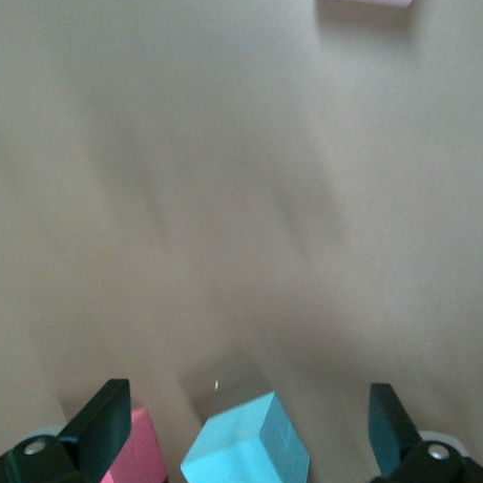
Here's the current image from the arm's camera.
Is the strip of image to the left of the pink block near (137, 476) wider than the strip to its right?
no
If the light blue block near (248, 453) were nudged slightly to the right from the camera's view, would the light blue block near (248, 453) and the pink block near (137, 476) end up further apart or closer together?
further apart
